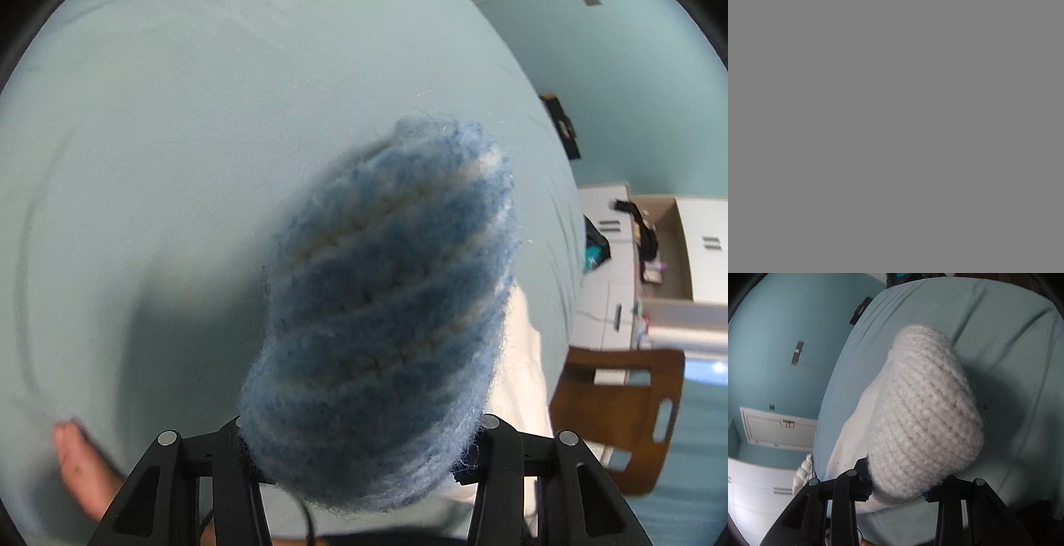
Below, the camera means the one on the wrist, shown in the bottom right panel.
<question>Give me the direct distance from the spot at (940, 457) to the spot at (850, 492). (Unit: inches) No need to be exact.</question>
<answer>The distance is about 2 in.</answer>
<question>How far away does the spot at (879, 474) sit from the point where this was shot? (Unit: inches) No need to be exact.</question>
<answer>Estimated at 3 in.</answer>
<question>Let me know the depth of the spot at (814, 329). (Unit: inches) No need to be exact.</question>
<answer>The depth is 41 in.</answer>
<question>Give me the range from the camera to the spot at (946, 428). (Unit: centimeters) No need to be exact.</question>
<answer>I'd estimate 6 cm.</answer>
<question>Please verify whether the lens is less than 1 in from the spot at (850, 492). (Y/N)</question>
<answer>N</answer>
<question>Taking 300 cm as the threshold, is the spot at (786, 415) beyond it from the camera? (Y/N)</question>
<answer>N</answer>
